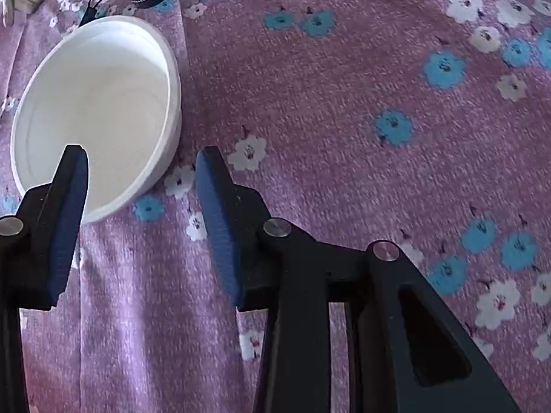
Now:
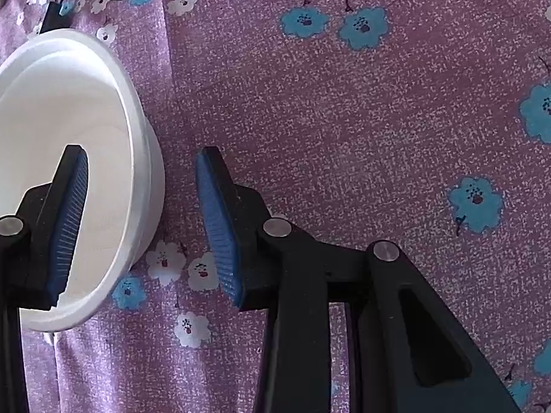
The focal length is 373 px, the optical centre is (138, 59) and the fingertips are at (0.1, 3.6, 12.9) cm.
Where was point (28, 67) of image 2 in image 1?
[81, 44]
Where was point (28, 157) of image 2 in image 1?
[71, 118]
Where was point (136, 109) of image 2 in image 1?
[170, 71]
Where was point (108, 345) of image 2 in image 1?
[131, 252]
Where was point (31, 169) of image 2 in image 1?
[71, 128]
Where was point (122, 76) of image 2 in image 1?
[165, 45]
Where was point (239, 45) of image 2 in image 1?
[235, 36]
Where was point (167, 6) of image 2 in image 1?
[184, 12]
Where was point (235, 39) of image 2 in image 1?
[232, 32]
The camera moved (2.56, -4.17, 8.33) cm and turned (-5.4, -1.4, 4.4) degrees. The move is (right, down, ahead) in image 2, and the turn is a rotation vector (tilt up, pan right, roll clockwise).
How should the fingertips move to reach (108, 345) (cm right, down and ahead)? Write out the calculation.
Match in image 1: (131, 252)
Lens distortion: too large to triangulate
Estimated depth ≈ 15.1 cm
Right of the camera ≈ -1.6 cm
Down from the camera ≈ 14.9 cm
From the fingertips = (right, down, depth) - fingertips = (-1.6, 14.9, 15.1) - (0.1, 3.6, 12.9) = (-1.7, 11.3, 2.2) cm
Is that point where the fingertips would close? no
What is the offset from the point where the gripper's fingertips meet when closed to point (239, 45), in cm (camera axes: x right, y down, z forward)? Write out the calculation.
Match in image 1: (235, 36)
Lens distortion: small
With the camera's turn undone = (235, 36) rotated by (5.4, 1.4, -4.4) degrees = (242, -8)
Disparity in y = -8 - 45 = -53 px
Pixels from centre = -8 - 59 = -67 px
Depth = (focal length · move down - pixels from centre · move ahead) / disparity = (373 · (-4.17) - (-67) · 8.33) / (-53) = (-1555.41 - (-558.11)) / (-53) = -997.3 / (-53) = 18.8 cm
Right of the camera = (x - centre x) · depth / focal length = (239 - 138) · 18.8 / 373 = 5.1 cm
Down from the camera = (y - centre y) · depth / focal length = (45 - 59) · 18.8 / 373 = -0.7 cm
From the fingertips = (right, down, depth) - fingertips = (5.1, -0.7, 18.8) - (0.1, 3.6, 12.9) = (5.0, -4.3, 5.9) cm
Is that point where the fingertips would close? no
